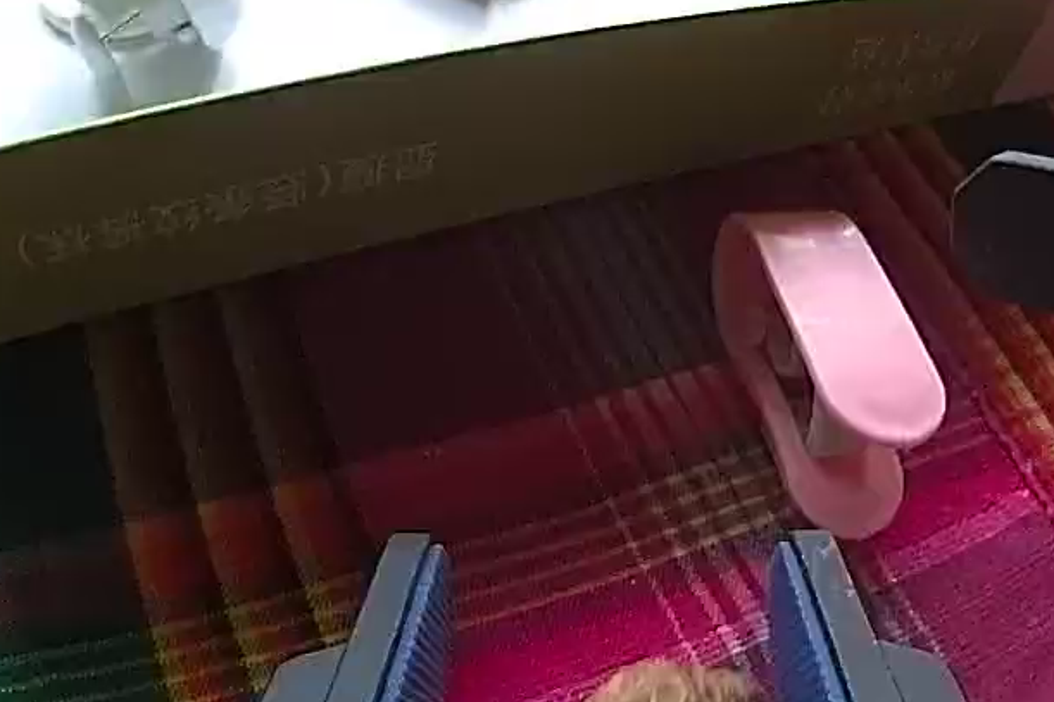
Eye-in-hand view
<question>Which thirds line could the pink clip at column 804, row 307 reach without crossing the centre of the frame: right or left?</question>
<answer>Right</answer>
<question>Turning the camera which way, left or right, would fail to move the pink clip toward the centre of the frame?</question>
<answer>Left</answer>
